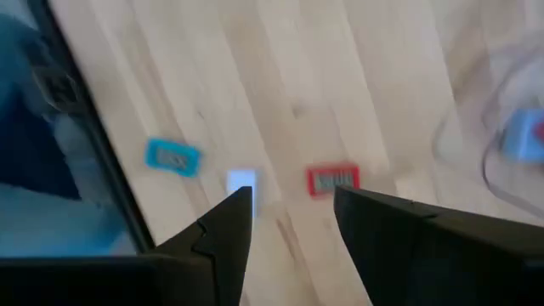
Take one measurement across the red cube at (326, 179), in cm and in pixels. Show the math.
Physical size: about 6.4 cm
Endpoints: (307, 182), (359, 176)
Size in pixels = sqrt((359 - 307)^2 + (182 - 176)^2) = 52 px
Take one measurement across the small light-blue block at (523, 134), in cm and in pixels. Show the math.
Physical size: about 6.0 cm
Endpoints: (523, 109), (523, 161)
Size in pixels = 161 - 109 = 52 px
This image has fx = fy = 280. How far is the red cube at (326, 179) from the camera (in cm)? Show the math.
Distance from the camera = focal length * physical size / size in pixels = 280 * 6.4 / 52 = 34.5 cm
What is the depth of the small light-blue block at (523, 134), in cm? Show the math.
Distance from the camera = focal length * physical size / size in pixels = 280 * 6.0 / 52 = 32.3 cm
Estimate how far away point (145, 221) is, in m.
0.377
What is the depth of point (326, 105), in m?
0.336
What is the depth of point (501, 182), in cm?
34.2
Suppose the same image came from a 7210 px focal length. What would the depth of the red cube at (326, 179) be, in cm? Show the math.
Distance from the camera = focal length * physical size / size in pixels = 7210 * 6.4 / 52 = 887.4 cm
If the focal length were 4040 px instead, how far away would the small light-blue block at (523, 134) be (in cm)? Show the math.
Distance from the camera = focal length * physical size / size in pixels = 4040 * 6.0 / 52 = 466.2 cm
